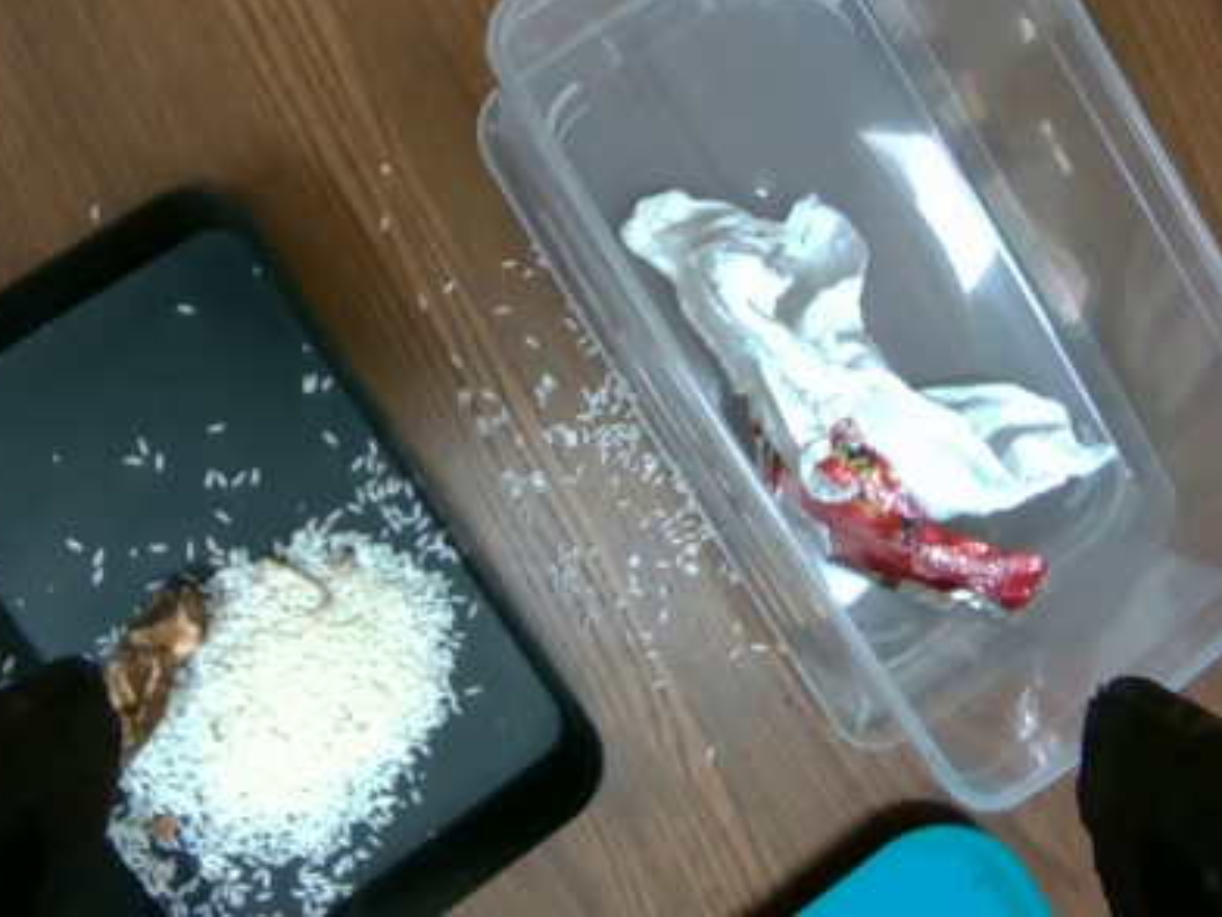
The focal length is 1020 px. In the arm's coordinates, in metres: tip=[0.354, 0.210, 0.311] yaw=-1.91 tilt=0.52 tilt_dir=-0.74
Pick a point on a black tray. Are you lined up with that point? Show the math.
Black tray: at (148, 341)
Spot straight below the gripper: (431, 456)
Offset right in the image ≈ -0.107 m
Offset up in the image ≈ 0.045 m
Image right, in the arm's axes = (cos(yaw), sin(yaw)) = (cos(-1.91), sin(-1.91)) = (-0.333, -0.943)
Image up, in the arm's axes = (-sin(yaw), cos(yaw)) = (0.943, -0.333)
Move = offset right × image right + offset up × image up = -0.107 × (-0.333, -0.943) + 0.045 × (0.943, -0.333) = (0.078, 0.086) m
New position = tip + move = (0.354, 0.210) + (0.078, 0.086) = (0.432, 0.296) m
Distance to move = √(0.078² + 0.086²) = 0.116 m
Lined up (within 0.02 m)? 0.116 ≥ 0.02, so no
